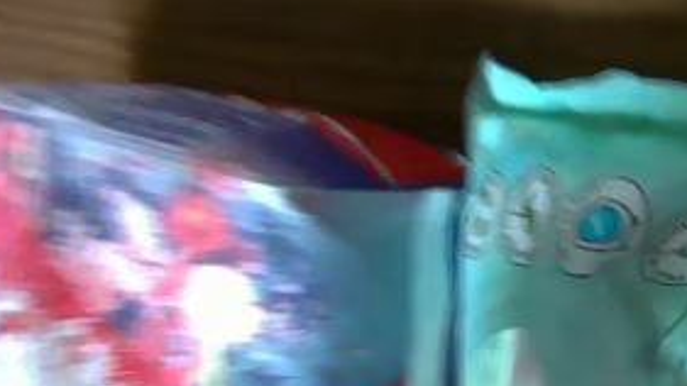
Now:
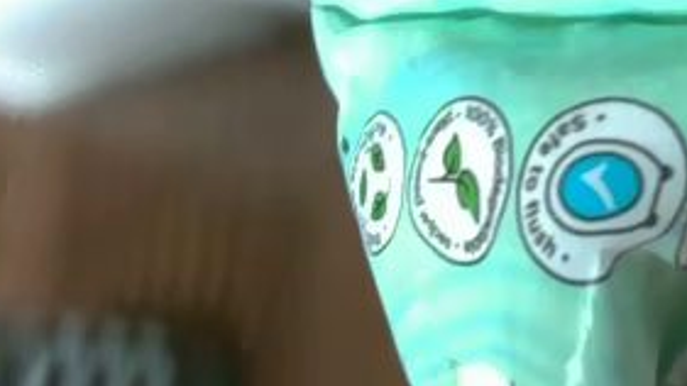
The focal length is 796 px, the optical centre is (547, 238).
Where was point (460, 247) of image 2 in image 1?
moved
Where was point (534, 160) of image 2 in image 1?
moved
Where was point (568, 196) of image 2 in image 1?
moved
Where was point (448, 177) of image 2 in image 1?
moved
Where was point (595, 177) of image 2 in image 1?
moved
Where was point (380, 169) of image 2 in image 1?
moved
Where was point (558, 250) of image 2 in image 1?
moved
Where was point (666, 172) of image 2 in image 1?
moved
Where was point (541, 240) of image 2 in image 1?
moved
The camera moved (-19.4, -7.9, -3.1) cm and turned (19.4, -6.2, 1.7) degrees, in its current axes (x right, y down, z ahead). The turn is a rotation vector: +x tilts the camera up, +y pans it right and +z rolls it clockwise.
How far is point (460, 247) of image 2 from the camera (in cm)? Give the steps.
In image 1: it moved, so can't triangulate
Depth ≈ 8.0 cm
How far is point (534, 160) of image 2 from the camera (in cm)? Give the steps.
In image 1: it moved, so can't triangulate
Depth ≈ 7.7 cm
